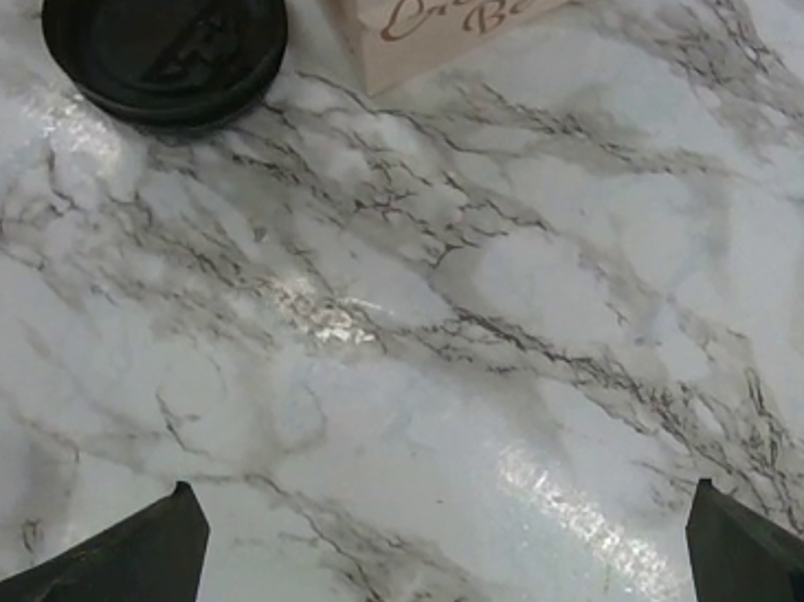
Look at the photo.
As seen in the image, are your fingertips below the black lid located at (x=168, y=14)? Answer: Yes.
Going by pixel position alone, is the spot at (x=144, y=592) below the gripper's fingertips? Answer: Yes.
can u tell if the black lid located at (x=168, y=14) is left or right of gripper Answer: Measured against the claw, the black lid located at (x=168, y=14) lies left.
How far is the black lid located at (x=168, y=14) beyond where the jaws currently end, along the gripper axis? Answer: Along where the gripper points, the separation between its tips and the black lid located at (x=168, y=14) is 10.5 in.
